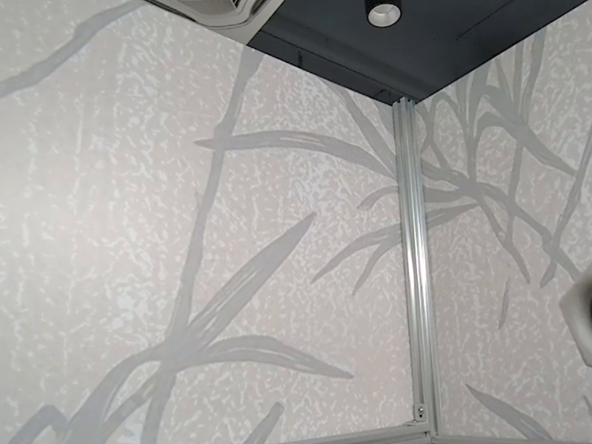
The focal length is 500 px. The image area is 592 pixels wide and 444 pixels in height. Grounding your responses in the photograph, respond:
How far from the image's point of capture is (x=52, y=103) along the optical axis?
61.4cm

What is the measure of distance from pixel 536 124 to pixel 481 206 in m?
0.14

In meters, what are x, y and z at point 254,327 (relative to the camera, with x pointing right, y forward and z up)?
(-0.053, 0.686, -0.138)

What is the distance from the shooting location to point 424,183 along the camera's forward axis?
35.27 inches

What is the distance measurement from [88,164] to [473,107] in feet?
1.93

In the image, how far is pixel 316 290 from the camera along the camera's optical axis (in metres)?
0.76

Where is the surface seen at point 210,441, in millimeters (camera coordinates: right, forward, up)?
(-103, 613, -255)

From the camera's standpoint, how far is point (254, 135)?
0.76 meters

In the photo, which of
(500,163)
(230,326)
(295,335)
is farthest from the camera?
(500,163)

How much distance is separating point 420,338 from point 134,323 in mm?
462

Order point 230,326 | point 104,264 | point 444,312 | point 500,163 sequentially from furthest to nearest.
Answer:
point 444,312
point 500,163
point 230,326
point 104,264

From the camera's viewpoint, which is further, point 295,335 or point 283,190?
point 283,190

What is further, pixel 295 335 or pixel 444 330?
pixel 444 330

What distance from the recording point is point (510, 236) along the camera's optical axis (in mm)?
733

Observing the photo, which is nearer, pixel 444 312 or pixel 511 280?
pixel 511 280

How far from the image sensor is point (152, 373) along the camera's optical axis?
598 mm

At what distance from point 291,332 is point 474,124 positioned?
0.44 meters

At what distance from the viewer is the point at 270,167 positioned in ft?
2.50

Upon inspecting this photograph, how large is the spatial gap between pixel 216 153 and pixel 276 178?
0.10 m

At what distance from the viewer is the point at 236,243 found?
0.70 m

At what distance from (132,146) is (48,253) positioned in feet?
0.52

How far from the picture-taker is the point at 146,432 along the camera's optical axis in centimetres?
57.8

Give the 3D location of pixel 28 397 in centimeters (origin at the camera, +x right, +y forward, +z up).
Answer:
(-26.7, 52.9, -16.9)
